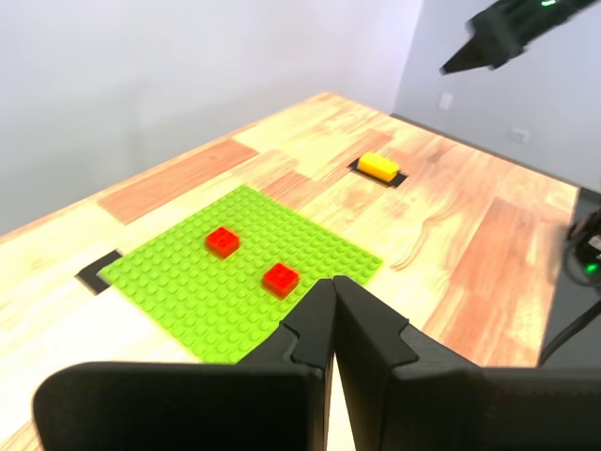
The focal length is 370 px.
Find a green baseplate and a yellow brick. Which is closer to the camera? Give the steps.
Green baseplate: at (211, 301), depth ≈ 41.6 cm
Yellow brick: at (374, 164), depth ≈ 65.7 cm
Compare the depths: 41.6 < 65.7
Answer: green baseplate
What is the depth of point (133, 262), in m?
0.447
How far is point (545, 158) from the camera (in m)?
2.366
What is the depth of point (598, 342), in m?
1.501
